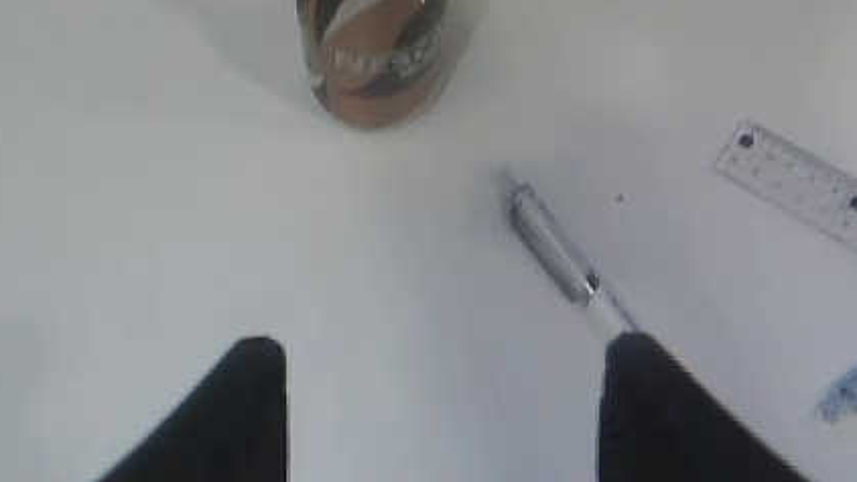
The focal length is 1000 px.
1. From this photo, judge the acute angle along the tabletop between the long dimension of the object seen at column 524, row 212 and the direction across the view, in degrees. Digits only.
55
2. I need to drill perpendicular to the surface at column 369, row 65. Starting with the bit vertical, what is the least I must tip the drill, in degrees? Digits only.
86
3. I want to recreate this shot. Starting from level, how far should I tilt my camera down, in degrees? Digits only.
72
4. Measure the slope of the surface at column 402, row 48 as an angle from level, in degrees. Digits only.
85
